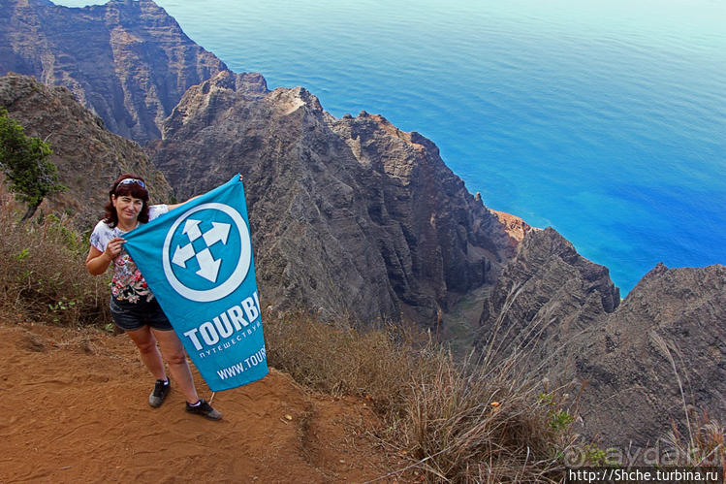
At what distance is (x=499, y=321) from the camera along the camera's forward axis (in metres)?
3.69

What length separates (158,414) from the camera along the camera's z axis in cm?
381

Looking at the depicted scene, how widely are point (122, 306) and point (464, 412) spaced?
116 inches

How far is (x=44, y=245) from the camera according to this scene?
5473 millimetres

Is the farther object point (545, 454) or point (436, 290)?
point (436, 290)

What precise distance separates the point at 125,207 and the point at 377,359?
10.3 feet

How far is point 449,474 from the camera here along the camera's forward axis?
141 inches

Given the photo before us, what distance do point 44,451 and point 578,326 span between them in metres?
19.7

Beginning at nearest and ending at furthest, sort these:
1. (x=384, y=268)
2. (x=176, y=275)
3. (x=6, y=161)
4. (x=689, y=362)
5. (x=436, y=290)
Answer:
1. (x=176, y=275)
2. (x=6, y=161)
3. (x=689, y=362)
4. (x=384, y=268)
5. (x=436, y=290)

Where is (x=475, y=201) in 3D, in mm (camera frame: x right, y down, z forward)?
(13407, -4854, 52156)

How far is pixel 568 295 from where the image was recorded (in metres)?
20.7

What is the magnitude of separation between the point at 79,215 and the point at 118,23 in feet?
266

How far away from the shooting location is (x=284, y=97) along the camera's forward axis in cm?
3222

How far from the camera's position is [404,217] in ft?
121

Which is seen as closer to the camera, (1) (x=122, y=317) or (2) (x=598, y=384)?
(1) (x=122, y=317)

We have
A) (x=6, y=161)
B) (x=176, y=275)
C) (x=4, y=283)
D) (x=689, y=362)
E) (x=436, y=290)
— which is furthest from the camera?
(x=436, y=290)

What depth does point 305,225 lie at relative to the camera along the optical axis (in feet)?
67.6

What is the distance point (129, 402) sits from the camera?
3.88 metres

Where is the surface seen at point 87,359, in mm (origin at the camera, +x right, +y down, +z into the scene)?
(-2810, 1197, 4465)

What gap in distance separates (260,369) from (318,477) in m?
1.01

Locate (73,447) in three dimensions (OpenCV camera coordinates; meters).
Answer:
(-2.18, 1.55, 3.29)

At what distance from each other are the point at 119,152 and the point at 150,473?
17139 mm

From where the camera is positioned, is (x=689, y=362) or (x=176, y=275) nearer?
(x=176, y=275)
